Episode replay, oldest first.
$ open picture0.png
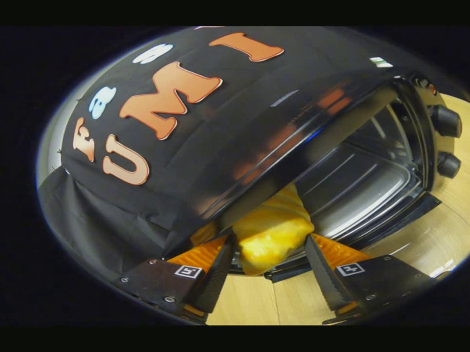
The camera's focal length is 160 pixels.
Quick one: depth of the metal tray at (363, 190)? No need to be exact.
15 centimetres
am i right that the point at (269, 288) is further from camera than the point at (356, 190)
yes
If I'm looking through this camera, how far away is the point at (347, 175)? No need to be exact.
18 centimetres
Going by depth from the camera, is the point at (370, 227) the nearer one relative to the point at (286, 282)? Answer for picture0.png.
yes
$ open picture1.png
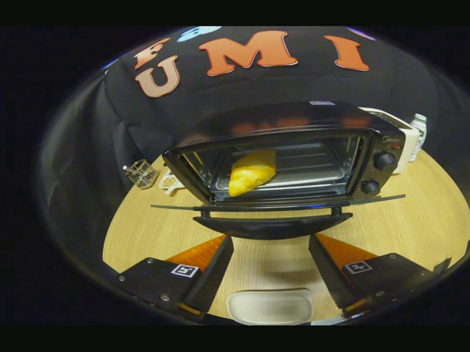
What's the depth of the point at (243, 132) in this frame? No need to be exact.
22 centimetres
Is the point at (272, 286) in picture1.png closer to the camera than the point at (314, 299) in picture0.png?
no
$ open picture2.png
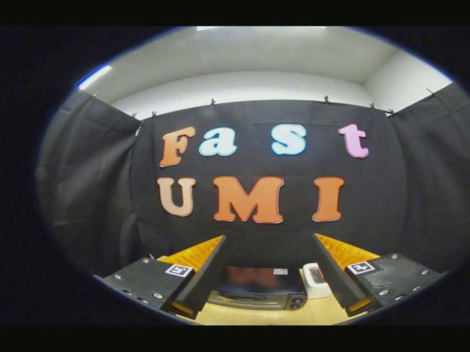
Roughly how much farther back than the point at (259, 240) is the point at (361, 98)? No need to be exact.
55 centimetres
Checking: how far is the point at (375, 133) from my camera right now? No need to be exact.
80 centimetres
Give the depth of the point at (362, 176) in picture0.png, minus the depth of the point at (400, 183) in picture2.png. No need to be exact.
-51 centimetres
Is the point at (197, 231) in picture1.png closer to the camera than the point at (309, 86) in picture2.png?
yes
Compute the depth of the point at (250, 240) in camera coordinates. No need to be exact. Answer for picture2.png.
88 centimetres
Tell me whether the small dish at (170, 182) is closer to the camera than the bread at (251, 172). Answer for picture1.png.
no
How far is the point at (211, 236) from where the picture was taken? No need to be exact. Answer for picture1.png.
32 centimetres
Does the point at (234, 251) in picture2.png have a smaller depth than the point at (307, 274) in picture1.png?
no
